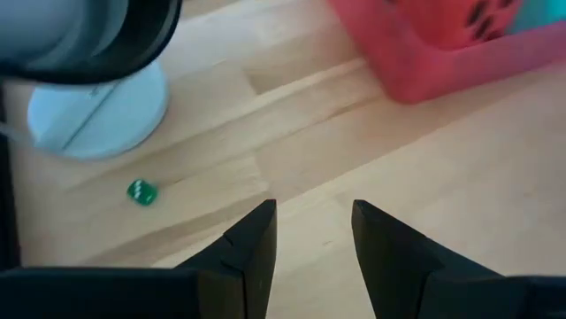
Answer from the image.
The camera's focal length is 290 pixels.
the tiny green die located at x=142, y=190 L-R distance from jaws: 11.3cm left
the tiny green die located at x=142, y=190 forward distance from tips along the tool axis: 8.9cm
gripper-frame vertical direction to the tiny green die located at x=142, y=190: down
